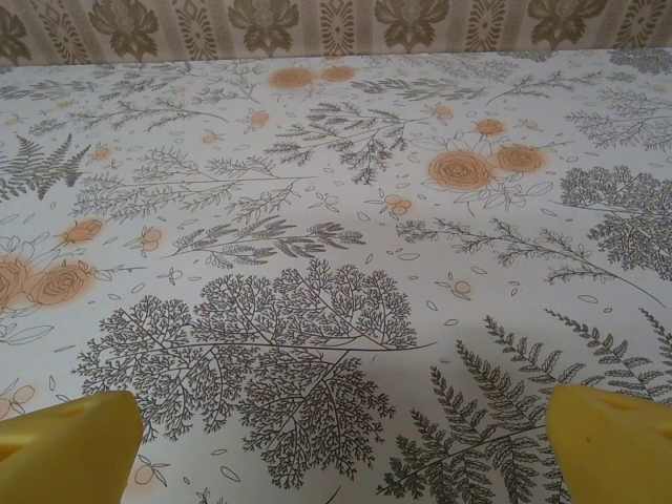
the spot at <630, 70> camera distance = 13.3in.
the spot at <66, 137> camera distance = 12.4in.
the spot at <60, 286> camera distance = 8.6in.
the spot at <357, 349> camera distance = 7.3in.
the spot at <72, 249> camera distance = 9.3in.
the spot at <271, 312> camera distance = 7.9in.
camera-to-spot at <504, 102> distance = 12.4in.
